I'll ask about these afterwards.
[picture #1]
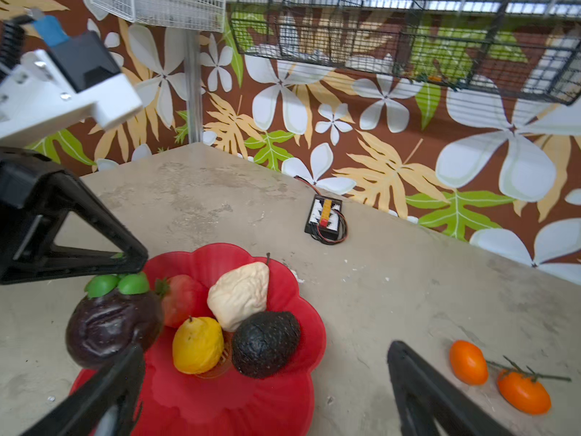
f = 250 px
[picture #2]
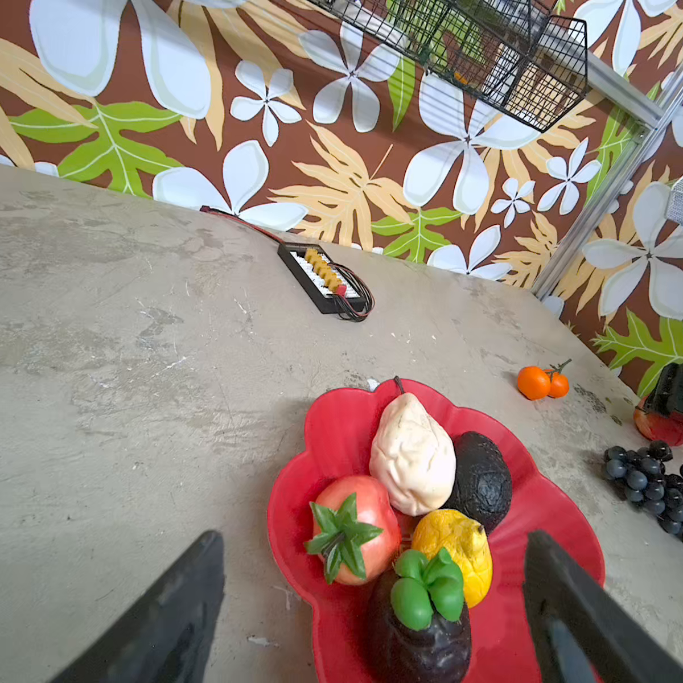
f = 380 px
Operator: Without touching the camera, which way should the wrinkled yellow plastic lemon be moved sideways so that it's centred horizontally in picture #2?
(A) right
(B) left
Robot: (B)
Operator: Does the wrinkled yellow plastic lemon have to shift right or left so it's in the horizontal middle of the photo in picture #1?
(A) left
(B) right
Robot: (B)
